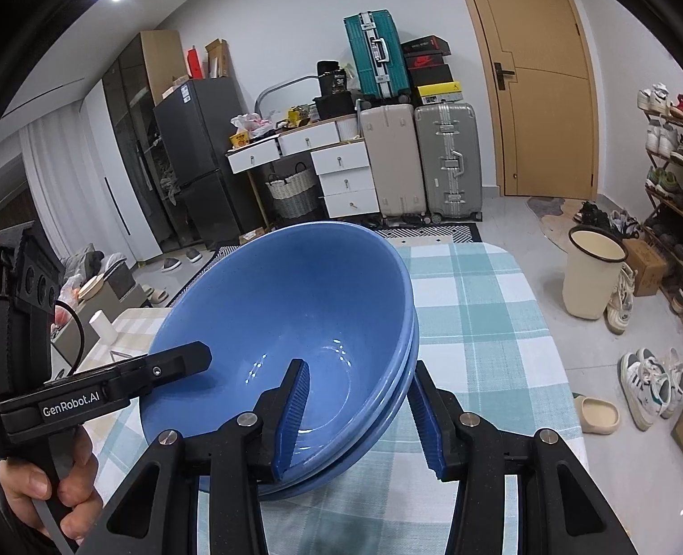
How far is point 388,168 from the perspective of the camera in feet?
5.87

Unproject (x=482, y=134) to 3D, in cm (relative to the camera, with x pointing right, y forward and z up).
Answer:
(116.8, 189.0, 124.1)

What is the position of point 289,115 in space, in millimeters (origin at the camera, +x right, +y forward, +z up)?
(-408, 1808, 1239)

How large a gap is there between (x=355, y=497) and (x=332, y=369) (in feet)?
0.59

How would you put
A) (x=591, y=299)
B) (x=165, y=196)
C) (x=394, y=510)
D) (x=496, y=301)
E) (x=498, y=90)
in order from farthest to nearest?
1. (x=165, y=196)
2. (x=498, y=90)
3. (x=591, y=299)
4. (x=496, y=301)
5. (x=394, y=510)

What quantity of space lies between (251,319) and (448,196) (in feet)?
6.05

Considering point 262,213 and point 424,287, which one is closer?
point 424,287

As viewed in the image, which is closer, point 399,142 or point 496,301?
point 496,301

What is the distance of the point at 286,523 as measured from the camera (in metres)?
0.21

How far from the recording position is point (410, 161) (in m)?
1.72

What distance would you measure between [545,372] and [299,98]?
2.57 m

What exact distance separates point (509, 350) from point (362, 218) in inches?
74.26

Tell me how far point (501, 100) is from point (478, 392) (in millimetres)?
2382

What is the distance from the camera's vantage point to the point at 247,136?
194.5 centimetres

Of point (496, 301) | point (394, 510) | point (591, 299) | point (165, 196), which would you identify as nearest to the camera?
point (394, 510)

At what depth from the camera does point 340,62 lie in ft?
5.67

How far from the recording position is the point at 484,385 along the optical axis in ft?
1.00

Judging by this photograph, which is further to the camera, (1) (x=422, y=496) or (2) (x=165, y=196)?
(2) (x=165, y=196)

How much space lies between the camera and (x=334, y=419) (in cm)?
15.2

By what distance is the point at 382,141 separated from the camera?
1.68m

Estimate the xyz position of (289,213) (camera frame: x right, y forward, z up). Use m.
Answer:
(-0.439, 2.244, 0.543)

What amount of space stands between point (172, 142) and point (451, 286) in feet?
8.90

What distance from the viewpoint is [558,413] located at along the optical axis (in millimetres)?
227
